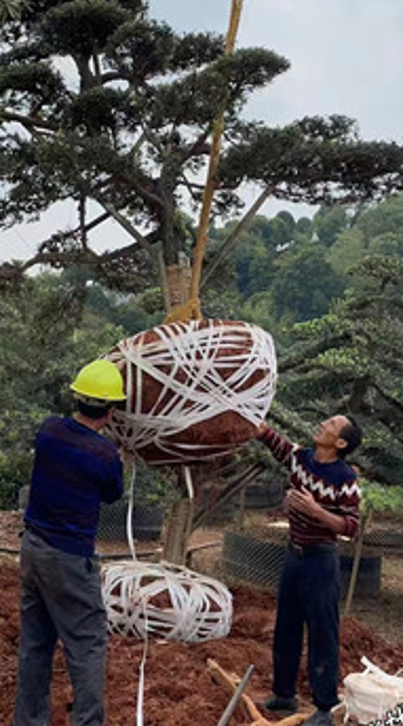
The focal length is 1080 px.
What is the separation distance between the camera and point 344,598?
667 cm

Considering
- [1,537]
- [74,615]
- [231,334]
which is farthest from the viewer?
[1,537]

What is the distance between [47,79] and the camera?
649 centimetres

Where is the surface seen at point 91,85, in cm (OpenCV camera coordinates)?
(-67, -170, 653)

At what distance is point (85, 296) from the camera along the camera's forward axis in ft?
23.7

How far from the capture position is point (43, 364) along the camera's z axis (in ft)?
31.1

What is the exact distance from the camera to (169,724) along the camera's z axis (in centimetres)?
397

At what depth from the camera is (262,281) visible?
33780 mm

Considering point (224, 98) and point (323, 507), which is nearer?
point (323, 507)

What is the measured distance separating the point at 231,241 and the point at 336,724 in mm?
2838

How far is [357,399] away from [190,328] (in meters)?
2.30

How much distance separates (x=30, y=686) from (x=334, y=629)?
122 cm

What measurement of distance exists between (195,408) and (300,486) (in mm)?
533

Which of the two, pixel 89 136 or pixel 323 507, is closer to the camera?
pixel 323 507

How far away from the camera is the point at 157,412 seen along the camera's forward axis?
14.8ft

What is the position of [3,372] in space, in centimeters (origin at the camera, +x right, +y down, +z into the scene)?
(-178, 8, 975)

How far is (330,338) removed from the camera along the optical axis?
21.7 ft

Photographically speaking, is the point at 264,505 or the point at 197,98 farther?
the point at 264,505

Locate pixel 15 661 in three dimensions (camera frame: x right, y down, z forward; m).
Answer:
(-0.76, 1.22, 4.56)

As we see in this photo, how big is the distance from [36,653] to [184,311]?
169 centimetres

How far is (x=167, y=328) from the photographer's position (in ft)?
15.0

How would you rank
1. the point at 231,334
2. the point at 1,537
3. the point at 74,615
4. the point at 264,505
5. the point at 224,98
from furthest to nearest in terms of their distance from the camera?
the point at 264,505
the point at 1,537
the point at 224,98
the point at 231,334
the point at 74,615

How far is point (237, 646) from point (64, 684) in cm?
102
